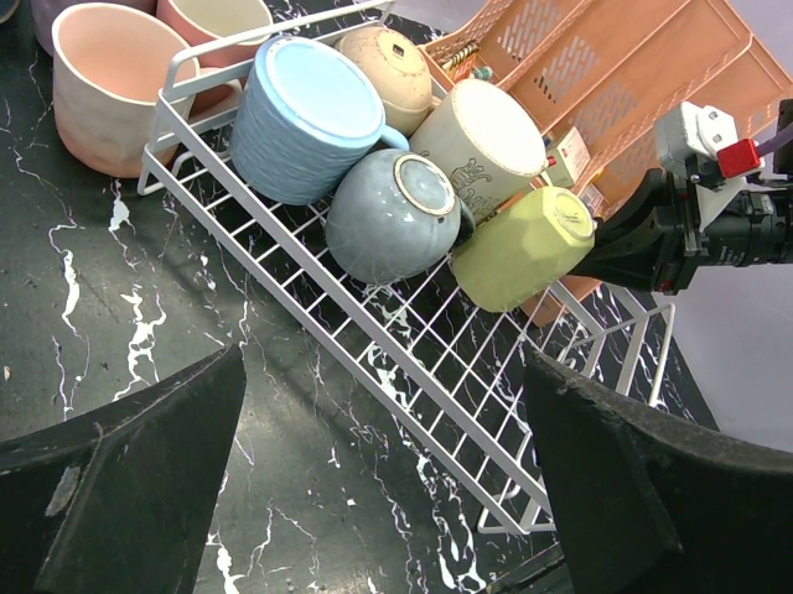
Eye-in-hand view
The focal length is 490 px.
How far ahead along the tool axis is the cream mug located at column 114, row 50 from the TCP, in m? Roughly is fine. It's 0.28 m.
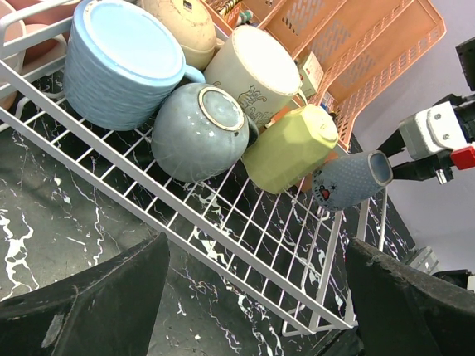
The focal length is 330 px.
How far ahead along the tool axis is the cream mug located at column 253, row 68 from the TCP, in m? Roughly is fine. It's 0.25 m.
